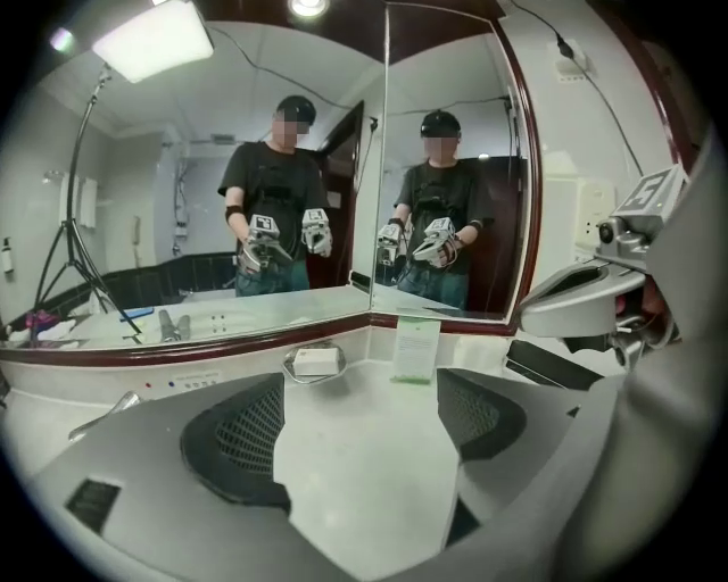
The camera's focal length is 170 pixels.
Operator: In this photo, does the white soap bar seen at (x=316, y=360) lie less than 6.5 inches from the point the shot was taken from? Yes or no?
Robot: no
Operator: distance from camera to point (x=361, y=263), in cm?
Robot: 92.1 centimetres
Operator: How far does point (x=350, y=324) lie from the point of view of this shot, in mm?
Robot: 360 millimetres
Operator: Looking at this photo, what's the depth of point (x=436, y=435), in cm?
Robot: 22.3 centimetres
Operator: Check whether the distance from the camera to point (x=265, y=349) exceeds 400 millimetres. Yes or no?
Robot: no
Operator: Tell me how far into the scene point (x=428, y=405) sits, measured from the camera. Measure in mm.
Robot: 288 millimetres
